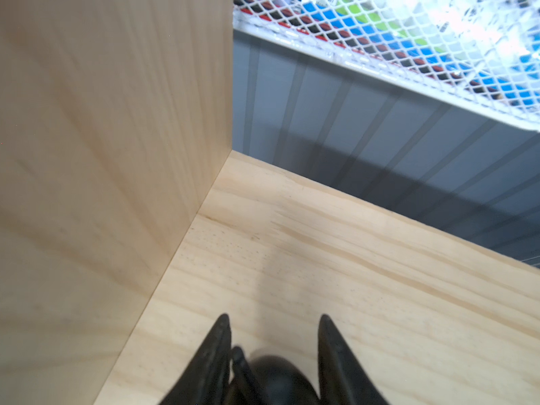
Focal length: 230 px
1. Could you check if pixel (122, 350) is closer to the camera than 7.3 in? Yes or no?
Yes
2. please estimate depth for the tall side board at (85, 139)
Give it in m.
In camera coordinates, the tall side board at (85, 139) has a depth of 0.053 m.
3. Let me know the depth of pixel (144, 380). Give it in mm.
The distance between the lens and pixel (144, 380) is 103 mm.
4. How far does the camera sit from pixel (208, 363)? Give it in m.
Pixel (208, 363) appears at a camera distance of 0.070 m.
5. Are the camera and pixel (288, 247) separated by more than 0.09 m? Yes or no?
Yes
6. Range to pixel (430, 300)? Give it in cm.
Pixel (430, 300) appears at a camera distance of 13.9 cm.
